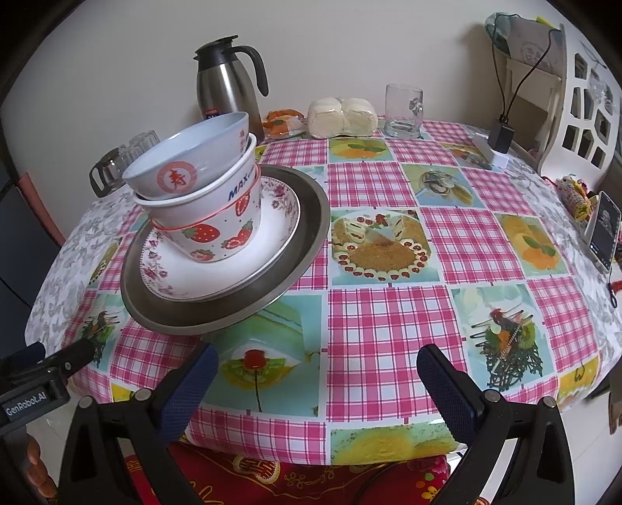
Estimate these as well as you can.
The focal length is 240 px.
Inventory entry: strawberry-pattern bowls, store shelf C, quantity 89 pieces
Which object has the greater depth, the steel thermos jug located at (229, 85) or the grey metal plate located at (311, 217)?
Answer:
steel thermos jug
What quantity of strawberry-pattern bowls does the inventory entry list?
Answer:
89 pieces
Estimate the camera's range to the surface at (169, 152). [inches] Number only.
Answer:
7
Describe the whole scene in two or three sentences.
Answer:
A table is covered with a pink checked cloth printed with food pictures, and a stack of dishes sits in a round metal tray on it. A metal jug, a packaged white food item and a clear glass mug stand towards the back near a plain wall. Two black gripper fingers reach in from the bottom of the view.
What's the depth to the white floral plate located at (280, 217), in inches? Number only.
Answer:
10
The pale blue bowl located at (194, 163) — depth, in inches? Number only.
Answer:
5
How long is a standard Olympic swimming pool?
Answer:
50 metres
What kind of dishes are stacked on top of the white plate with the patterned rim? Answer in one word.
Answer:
Bowls
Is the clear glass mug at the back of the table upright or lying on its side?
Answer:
Upright
